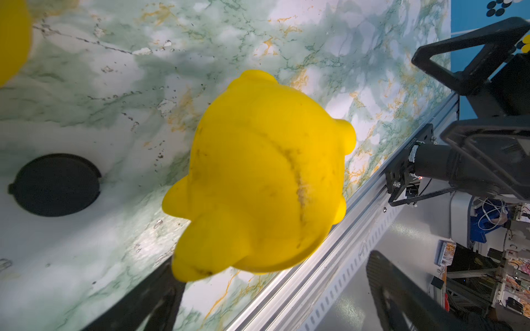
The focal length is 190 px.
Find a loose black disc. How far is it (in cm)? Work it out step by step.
Position in the image: (55, 185)
Edge pixels: (54, 153), (54, 216)
Apparent span = 216 - 153 = 63 px
Real span ~ 3.5 cm
Distance = focal length * real span / apparent span = 190 * 3.5 / 63 = 10.6 cm
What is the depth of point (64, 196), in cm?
11.1
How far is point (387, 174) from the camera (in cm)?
33.8
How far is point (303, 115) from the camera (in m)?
0.091
